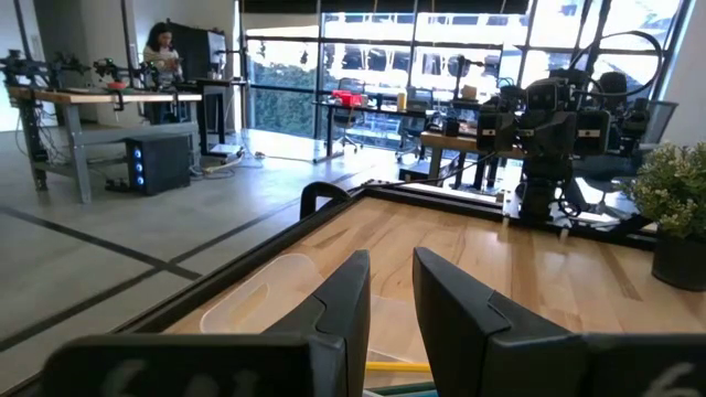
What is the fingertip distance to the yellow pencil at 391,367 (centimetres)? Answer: 25.7
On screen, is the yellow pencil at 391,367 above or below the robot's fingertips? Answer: below
